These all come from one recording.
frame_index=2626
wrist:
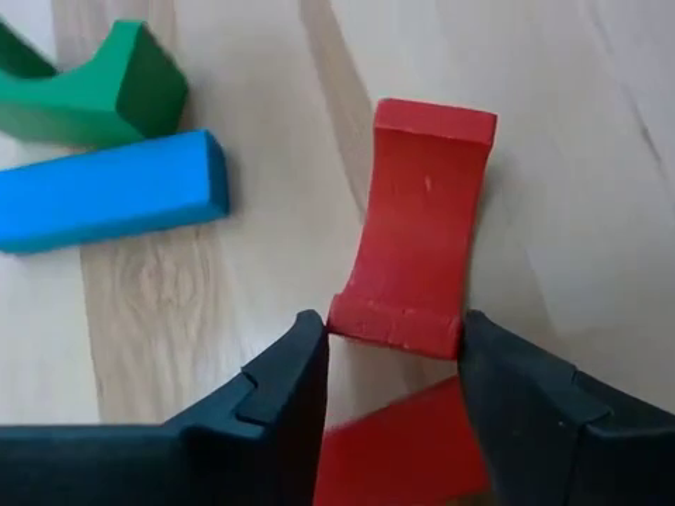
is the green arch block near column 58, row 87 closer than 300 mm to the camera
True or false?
True.
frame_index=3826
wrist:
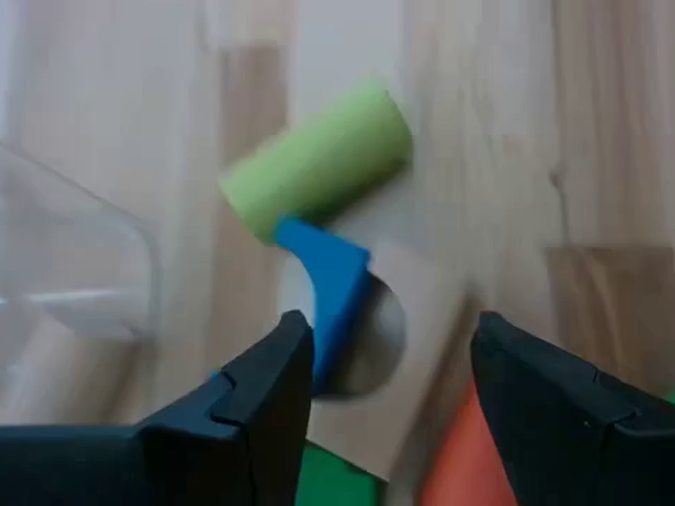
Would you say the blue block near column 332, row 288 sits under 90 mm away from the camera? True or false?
False.
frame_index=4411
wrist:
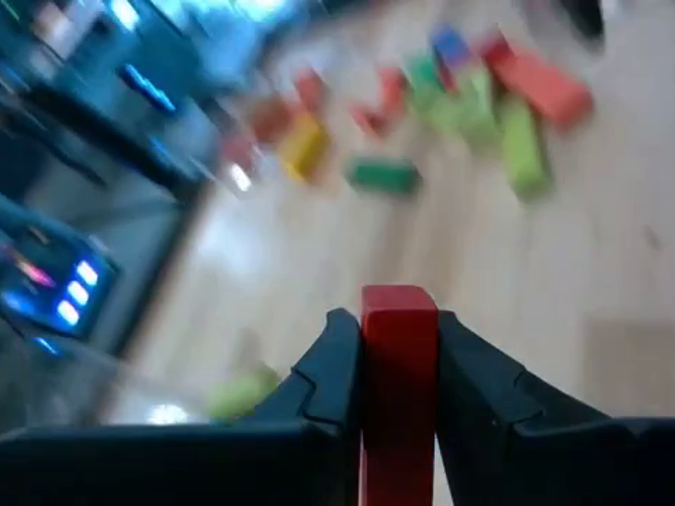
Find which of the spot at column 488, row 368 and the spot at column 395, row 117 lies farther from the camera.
The spot at column 395, row 117 sits farther back.
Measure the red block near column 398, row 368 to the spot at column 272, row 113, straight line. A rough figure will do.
Roughly 527 mm in a straight line.
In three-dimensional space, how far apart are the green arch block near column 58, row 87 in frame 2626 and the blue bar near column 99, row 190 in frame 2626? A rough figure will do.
It comes to 30 mm.
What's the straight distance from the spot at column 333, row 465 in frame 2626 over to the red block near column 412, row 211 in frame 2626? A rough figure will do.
That's roughly 68 mm.
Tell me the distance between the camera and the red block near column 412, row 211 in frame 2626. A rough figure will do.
Roughly 123 mm.
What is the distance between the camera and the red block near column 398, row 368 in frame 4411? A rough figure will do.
Somewhere near 87 mm.
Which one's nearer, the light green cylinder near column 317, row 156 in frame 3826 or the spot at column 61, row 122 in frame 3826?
The light green cylinder near column 317, row 156 in frame 3826 is closer to the camera.
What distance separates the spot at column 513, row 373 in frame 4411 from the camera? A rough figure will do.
72 mm, roughly.
